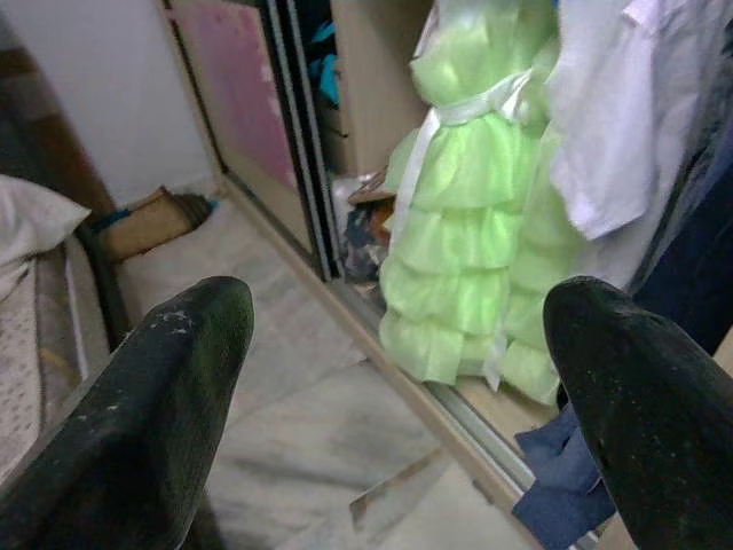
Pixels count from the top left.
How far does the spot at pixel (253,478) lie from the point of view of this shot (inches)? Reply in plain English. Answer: Somewhere near 34.4 inches.
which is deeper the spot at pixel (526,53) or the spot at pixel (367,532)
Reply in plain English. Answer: The spot at pixel (367,532), it's more distant.
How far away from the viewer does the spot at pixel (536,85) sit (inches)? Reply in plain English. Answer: Estimated at 23.1 inches.
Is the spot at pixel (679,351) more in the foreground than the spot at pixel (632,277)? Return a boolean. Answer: true
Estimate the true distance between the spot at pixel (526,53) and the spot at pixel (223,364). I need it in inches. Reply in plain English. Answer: About 25.5 inches apart.
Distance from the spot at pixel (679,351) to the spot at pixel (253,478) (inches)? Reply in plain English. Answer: About 36.4 inches, straight-line.
